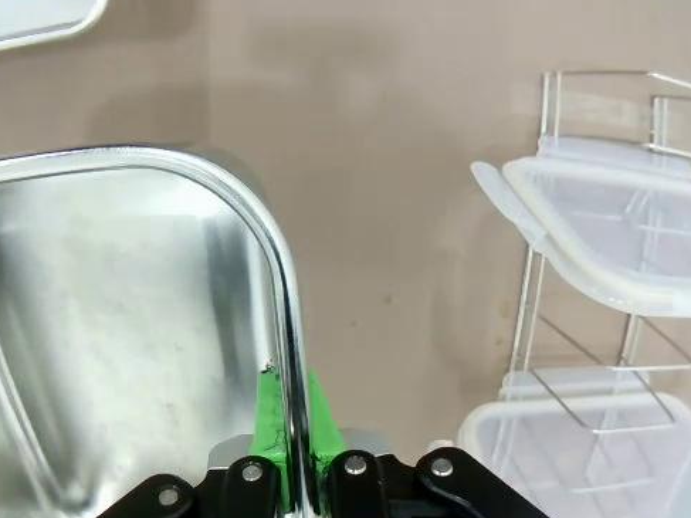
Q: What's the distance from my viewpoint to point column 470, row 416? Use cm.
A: Somewhere near 33.7 cm.
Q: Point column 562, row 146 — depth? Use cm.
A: That's 30.2 cm.
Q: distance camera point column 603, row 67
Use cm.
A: Its depth is about 29.1 cm.
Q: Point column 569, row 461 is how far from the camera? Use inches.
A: 14.5 in from the camera.
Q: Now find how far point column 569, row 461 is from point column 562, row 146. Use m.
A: About 0.245 m.
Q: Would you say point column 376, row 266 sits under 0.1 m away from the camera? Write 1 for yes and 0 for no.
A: 0
